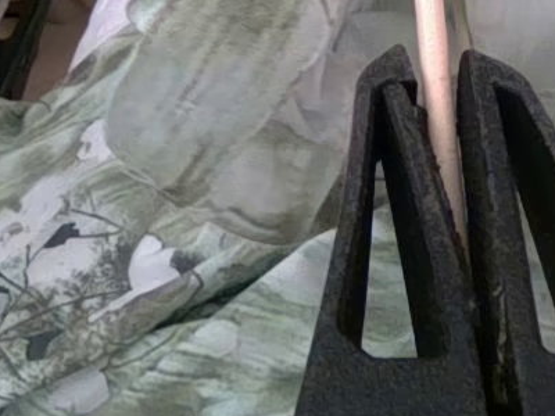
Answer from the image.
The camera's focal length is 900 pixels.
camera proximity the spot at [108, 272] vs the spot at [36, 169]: The spot at [108, 272]
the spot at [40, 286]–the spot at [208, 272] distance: 0.094 meters
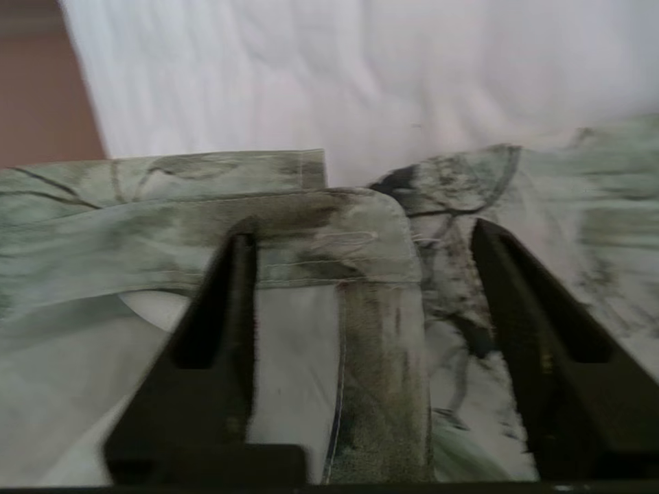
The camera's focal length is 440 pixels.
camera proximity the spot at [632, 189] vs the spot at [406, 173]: The spot at [632, 189]
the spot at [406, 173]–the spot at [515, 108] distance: 0.051 meters
